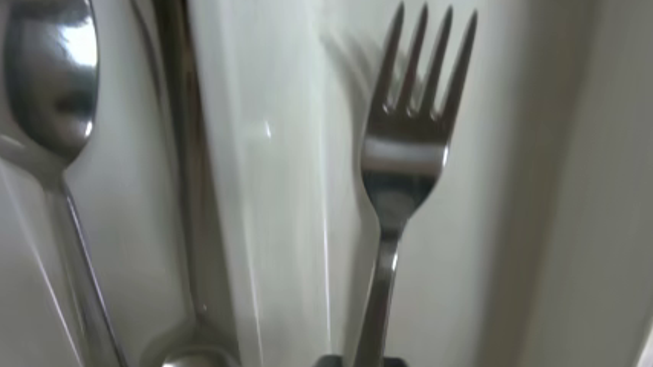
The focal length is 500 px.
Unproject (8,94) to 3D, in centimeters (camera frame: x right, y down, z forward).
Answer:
(-8.9, -2.5, 14.6)

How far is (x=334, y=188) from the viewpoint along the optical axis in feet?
0.517

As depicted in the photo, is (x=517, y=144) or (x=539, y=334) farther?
(x=539, y=334)

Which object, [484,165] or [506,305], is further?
[506,305]

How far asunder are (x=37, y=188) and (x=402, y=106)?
4.76 inches

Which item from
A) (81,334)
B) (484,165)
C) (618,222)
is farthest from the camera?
(81,334)

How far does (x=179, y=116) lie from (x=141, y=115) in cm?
1.2

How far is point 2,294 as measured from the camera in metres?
0.174

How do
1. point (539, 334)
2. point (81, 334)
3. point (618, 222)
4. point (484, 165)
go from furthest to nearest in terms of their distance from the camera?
point (81, 334), point (539, 334), point (484, 165), point (618, 222)

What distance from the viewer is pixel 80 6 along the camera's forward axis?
0.138 metres

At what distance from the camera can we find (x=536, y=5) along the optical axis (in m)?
0.127

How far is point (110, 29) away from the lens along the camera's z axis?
141mm

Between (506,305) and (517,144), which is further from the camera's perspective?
(506,305)

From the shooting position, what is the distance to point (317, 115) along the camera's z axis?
146mm

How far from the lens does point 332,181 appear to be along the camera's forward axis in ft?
0.514

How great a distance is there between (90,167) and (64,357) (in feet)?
0.292

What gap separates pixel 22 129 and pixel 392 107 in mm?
107

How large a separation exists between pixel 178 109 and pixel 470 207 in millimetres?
94

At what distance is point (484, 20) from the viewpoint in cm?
13.0

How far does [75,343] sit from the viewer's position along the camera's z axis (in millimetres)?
198

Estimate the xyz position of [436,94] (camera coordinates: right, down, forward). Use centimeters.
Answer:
(3.1, -2.5, 13.7)

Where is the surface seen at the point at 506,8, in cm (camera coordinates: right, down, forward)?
(4.8, -4.6, 12.8)

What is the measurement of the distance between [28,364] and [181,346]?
0.182ft
